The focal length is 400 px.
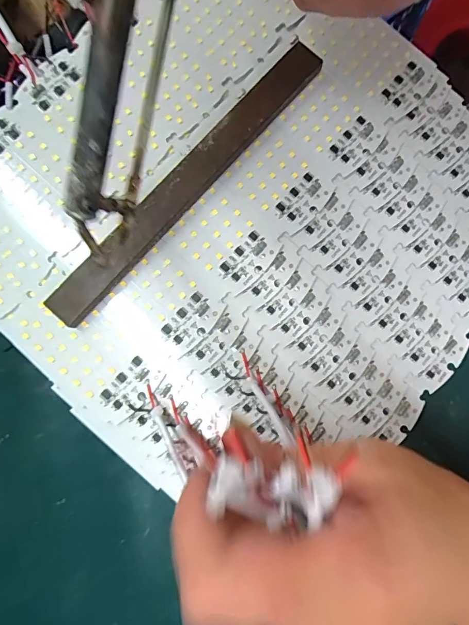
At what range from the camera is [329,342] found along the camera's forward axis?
24.4 centimetres

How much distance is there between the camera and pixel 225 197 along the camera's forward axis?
24.6 centimetres

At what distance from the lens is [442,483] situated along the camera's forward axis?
13.8 cm

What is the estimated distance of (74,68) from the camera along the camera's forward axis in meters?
0.25

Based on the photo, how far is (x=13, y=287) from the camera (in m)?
0.24

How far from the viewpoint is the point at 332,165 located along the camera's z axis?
9.70 inches

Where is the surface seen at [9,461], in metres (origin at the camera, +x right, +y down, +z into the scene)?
(-0.140, 0.094, 0.266)

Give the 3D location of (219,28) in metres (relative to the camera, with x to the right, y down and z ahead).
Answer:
(-0.008, -0.177, 0.258)

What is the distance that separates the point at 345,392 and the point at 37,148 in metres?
0.23

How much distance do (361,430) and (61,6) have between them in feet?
1.20

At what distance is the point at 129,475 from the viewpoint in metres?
0.26

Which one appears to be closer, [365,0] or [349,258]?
[365,0]

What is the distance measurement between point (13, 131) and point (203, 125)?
0.363 ft

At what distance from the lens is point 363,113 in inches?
9.80

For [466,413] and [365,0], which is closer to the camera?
[365,0]

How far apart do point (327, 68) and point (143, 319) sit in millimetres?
194

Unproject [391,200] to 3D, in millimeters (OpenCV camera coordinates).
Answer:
(101, -71, 250)

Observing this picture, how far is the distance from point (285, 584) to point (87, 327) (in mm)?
182

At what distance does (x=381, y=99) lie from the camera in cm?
25.1

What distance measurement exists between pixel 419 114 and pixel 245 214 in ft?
0.43
